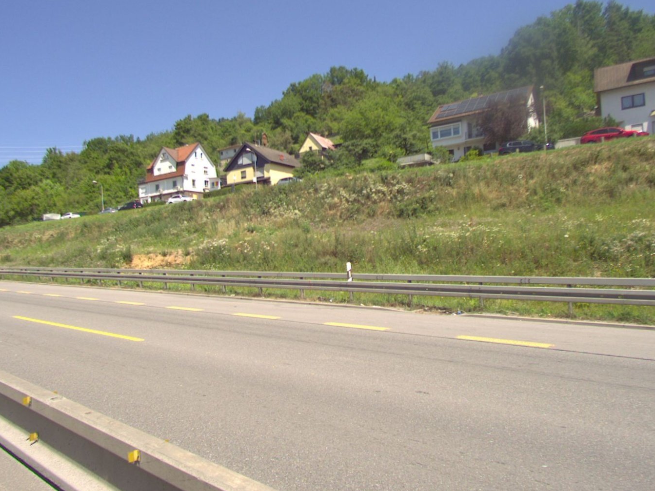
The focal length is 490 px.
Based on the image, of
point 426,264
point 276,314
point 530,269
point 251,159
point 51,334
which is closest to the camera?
point 51,334

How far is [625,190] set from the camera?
99.6 ft

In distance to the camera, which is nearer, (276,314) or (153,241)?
(276,314)

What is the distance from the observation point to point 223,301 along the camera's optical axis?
16951mm

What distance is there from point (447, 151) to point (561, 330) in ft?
186

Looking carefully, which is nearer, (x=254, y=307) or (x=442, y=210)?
(x=254, y=307)

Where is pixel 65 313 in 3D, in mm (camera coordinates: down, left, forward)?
(1869, 7426, 13226)

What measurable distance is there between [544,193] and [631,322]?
2467 centimetres

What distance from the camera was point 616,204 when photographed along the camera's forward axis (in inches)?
1183

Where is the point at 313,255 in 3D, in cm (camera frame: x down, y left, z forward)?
(44, 63, 2145)

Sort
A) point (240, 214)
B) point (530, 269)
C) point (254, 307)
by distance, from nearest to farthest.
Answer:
point (254, 307) → point (530, 269) → point (240, 214)

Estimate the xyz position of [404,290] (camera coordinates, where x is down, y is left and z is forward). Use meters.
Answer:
(1.20, -2.11, 13.64)

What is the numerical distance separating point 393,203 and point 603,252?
23319 mm

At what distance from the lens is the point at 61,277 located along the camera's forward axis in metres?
26.8

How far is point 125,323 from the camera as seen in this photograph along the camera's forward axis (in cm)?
1093

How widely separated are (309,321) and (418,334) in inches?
113

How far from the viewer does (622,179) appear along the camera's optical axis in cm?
3122

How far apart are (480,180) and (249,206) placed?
1992 cm

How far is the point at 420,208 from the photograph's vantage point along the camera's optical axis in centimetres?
3643

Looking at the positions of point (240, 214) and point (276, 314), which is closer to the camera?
point (276, 314)

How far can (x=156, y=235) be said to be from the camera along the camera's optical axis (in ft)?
151

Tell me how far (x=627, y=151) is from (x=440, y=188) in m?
11.9

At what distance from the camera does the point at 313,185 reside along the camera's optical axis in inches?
1730
